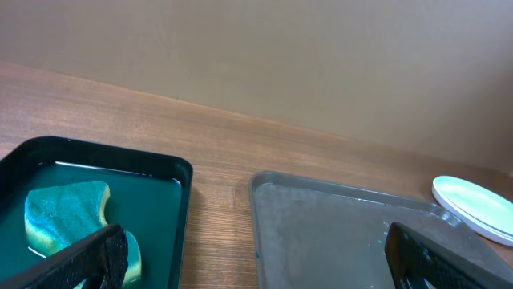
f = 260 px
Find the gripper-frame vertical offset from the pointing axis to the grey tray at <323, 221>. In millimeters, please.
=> Down 192 millimeters.
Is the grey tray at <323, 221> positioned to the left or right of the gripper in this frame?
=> Right.
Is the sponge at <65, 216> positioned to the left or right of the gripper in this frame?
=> Left.
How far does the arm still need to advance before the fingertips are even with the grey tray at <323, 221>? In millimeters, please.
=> Approximately 219 millimeters.
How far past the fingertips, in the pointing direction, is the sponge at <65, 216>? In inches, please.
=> Approximately 4.2 inches.
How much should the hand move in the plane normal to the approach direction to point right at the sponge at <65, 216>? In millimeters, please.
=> Left 169 millimeters, down 84 millimeters.
